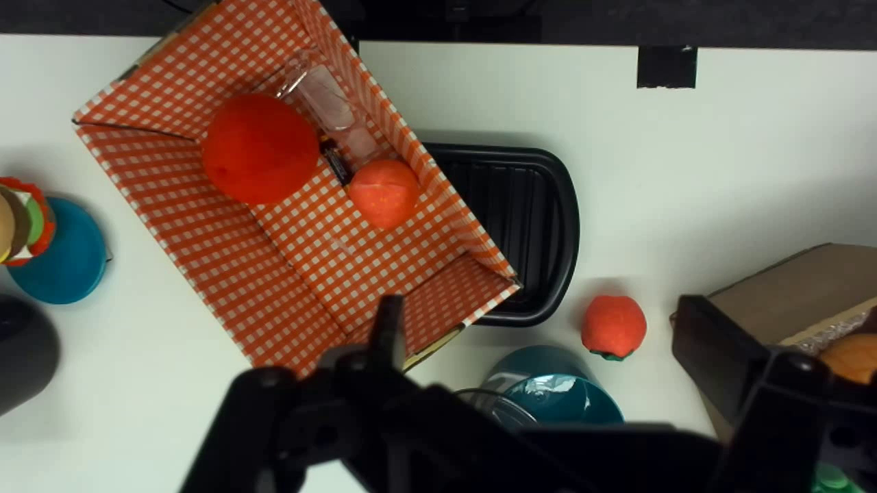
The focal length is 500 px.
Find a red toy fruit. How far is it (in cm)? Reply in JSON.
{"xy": [260, 148], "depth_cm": 34.4}
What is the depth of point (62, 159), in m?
0.453
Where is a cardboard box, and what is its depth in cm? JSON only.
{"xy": [805, 300], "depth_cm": 37.3}
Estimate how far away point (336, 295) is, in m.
0.427
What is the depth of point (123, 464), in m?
0.497
